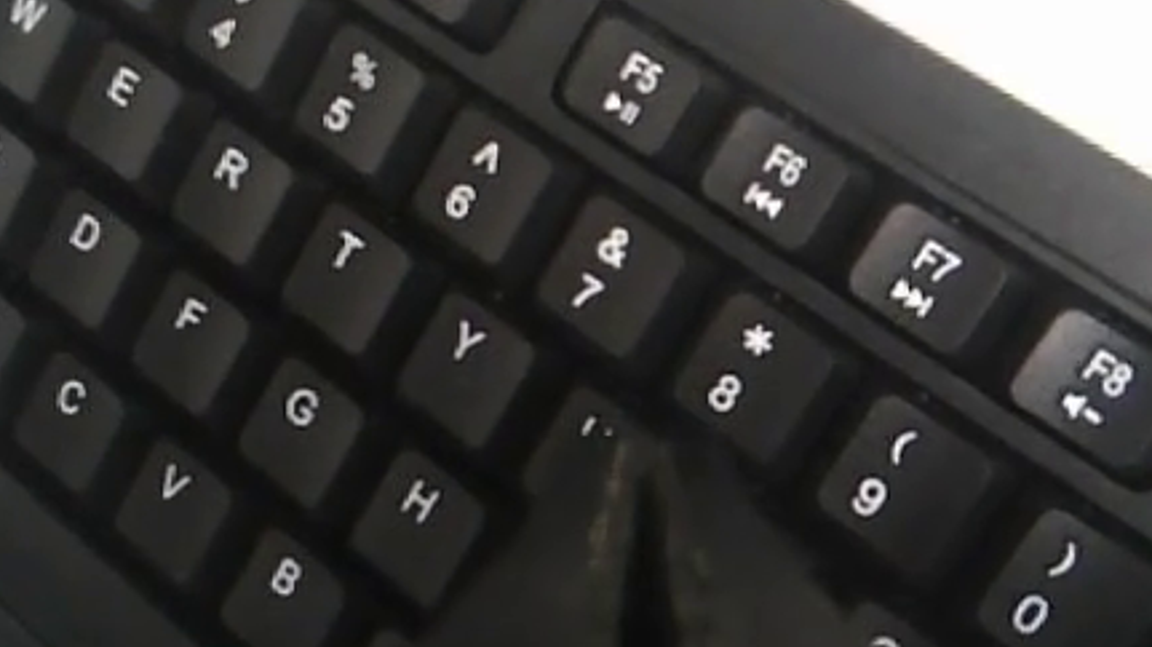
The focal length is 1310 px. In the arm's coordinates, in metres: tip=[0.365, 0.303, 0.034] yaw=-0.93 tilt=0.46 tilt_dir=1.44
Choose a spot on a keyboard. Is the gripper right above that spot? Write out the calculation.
Keyboard: at (287, 153)
Where the gripper would land: (713, 532)
Error right in the picture ≈ -0.057 m
Error up in the picture ≈ 0.041 m
Picture right, in the arm's axes = (cos(yaw), sin(yaw)) = (cos(-0.93), sin(-0.93)) = (0.598, -0.802)
Picture up, in the arm's axes = (-sin(yaw), cos(yaw)) = (0.802, 0.598)
Move = error right × picture right + error up × picture up = -0.057 × (0.598, -0.802) + 0.041 × (0.802, 0.598) = (-0.001, 0.070) m
New position = tip + move = (0.365, 0.303) + (-0.001, 0.070) = (0.364, 0.373) m
Length of the move = √((-0.001)² + 0.070²) = 0.070 m
Lined up (within 0.02 m)? 0.070 ≥ 0.02, so no
